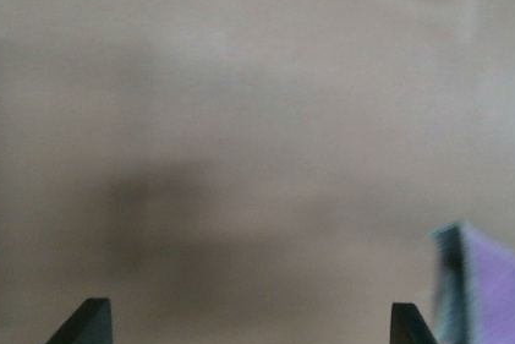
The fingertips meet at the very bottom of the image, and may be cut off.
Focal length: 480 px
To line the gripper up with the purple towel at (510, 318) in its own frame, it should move 5.1 inches to the right and 1.3 inches down.
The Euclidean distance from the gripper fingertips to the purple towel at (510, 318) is 6.0 inches.
